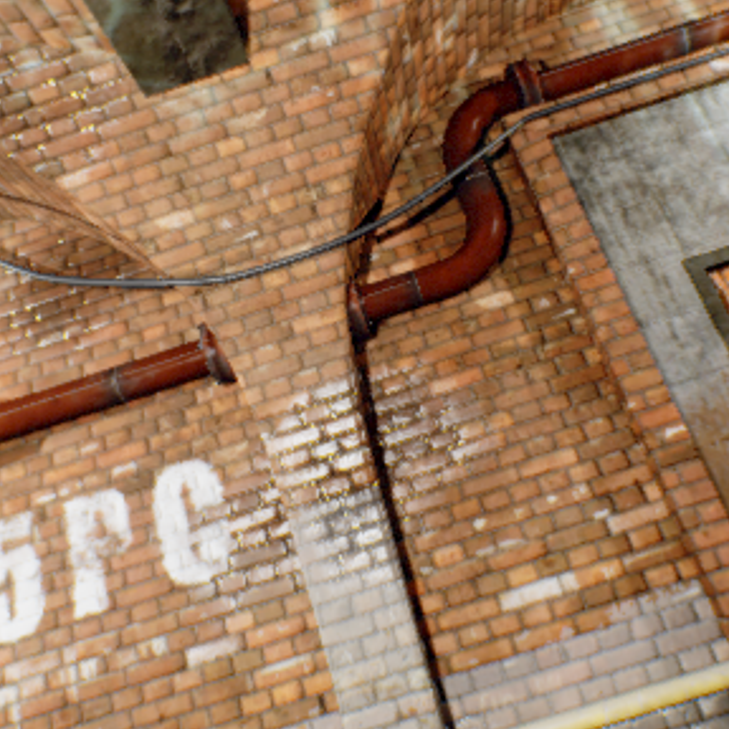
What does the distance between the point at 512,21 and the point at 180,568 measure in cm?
372

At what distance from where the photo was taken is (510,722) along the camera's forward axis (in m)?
3.99

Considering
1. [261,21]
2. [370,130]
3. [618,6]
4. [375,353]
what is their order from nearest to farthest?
[261,21] → [370,130] → [375,353] → [618,6]

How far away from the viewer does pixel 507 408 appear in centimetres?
437

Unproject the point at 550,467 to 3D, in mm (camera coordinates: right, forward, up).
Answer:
(941, 4266, -487)

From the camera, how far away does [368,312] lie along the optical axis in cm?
445

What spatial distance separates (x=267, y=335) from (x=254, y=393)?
0.31 meters

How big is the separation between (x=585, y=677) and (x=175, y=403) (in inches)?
97.7

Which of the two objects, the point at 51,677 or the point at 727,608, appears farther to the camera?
the point at 51,677

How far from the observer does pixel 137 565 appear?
4405 millimetres

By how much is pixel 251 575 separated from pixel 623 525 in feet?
6.14

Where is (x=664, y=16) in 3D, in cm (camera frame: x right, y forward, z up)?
(189, 490, 221)

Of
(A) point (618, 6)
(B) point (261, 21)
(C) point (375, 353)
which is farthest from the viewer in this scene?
(A) point (618, 6)

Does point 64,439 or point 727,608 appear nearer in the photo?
point 727,608

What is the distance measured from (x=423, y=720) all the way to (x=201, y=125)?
3.01 m

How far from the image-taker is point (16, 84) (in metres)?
3.82

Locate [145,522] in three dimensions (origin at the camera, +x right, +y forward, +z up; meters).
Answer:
(-1.17, 4.46, -0.81)

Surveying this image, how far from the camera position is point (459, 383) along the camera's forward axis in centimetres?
444

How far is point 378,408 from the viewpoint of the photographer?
4461 millimetres

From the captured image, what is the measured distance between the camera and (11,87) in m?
3.82

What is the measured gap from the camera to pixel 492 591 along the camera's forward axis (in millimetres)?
4148

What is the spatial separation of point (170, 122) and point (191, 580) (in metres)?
2.37

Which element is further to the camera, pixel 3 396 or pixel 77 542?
pixel 3 396
